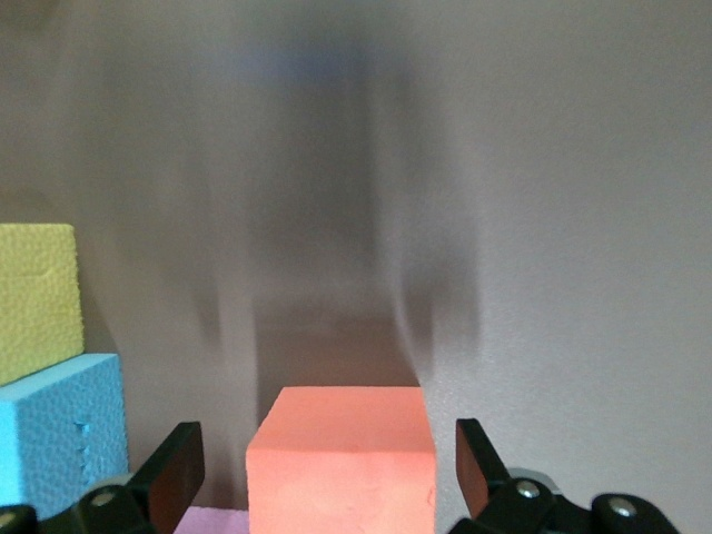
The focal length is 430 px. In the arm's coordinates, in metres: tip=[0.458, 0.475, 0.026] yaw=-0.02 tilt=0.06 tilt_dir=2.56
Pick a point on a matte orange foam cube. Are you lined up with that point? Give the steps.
Matte orange foam cube: pixel (342, 458)
Where the gripper would land: (330, 425)
Offset right in the picture ≈ 0.008 m
Offset up in the picture ≈ 0.004 m
Picture right, in the arm's axes = (cos(yaw), sin(yaw)) = (cos(-0.02), sin(-0.02)) = (1.000, -0.020)
Picture up, in the arm's axes = (-sin(yaw), cos(yaw)) = (0.020, 1.000)
Move = offset right × picture right + offset up × picture up = 0.008 × (1.000, -0.020) + 0.004 × (0.020, 1.000) = (0.008, 0.004) m
Target = tip + move = (0.458, 0.475) + (0.008, 0.004) = (0.466, 0.479) m
Distance to move = √(0.008² + 0.004²) = 0.009 m
Lined up (within 0.02 m)? 0.009 < 0.02, so yes
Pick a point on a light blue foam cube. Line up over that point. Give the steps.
Light blue foam cube: pixel (60, 427)
Where the gripper would land: (330, 425)
Offset right in the picture ≈ -0.104 m
Offset up in the picture ≈ -0.001 m
Picture right, in the arm's axes = (cos(yaw), sin(yaw)) = (cos(-0.02), sin(-0.02)) = (1.000, -0.020)
Picture up, in the arm's axes = (-sin(yaw), cos(yaw)) = (0.020, 1.000)
Move = offset right × picture right + offset up × picture up = -0.104 × (1.000, -0.020) + (-0.001) × (0.020, 1.000) = (-0.104, 0.001) m
Target = tip + move = (0.458, 0.475) + (-0.104, 0.001) = (0.354, 0.476) m
Distance to move = √((-0.104)² + 0.001²) = 0.104 m
Lined up to begin with (within 0.02 m)? 0.104 ≥ 0.02, so no
